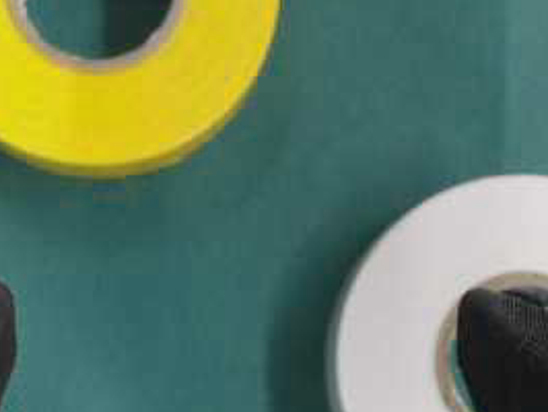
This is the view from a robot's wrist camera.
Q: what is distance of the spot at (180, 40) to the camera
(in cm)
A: About 26.2 cm.
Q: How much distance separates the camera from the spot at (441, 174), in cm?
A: About 28.3 cm.
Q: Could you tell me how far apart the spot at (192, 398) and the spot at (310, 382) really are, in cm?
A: About 2.5 cm.
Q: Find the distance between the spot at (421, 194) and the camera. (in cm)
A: About 28.2 cm.
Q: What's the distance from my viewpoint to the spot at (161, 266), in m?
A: About 0.274 m.
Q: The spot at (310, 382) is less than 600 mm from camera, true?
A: Yes.
